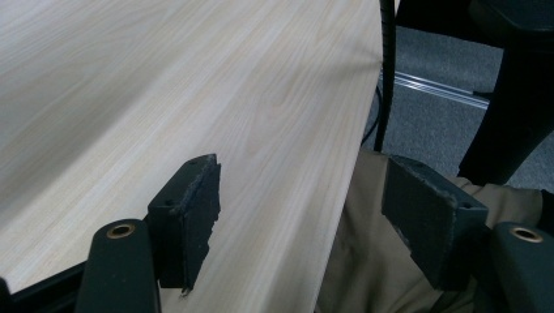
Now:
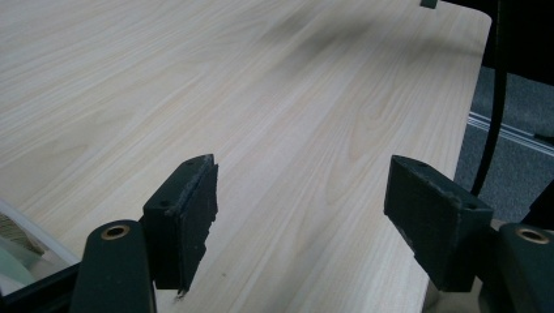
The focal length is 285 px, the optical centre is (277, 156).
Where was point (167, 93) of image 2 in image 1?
[44, 104]
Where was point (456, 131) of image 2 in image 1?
[362, 109]
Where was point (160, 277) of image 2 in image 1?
on the gripper
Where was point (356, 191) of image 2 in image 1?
[252, 188]
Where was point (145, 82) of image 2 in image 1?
[16, 95]
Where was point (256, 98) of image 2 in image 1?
[149, 98]
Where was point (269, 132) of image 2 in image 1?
[161, 135]
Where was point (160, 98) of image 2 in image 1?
[33, 112]
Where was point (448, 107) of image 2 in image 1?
[355, 83]
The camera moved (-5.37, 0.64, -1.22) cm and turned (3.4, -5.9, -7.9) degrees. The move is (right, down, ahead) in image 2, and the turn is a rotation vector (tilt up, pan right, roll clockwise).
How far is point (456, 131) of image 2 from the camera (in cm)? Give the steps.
Same point in image 1: (362, 109)
Lens distortion: small
Without the rotation = (362, 109) rotated by (-3.4, 5.9, 7.9) degrees = (399, 139)
Shift in x = 399 - 456 = -57 px
Pixels from centre = 399 - 277 = 122 px
Depth = (focal length * move right - pixels from centre * move ahead) / shift = (285 * (-5.37) - 122 * (-1.22)) / (-57) = (-1530.45 - (-148.84)) / (-57) = -1381.61 / (-57) = 24.2 cm
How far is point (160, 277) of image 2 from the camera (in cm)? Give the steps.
Same point in image 1: it moves with the camera, so can't triangulate
Estimated depth ~ 7.1 cm
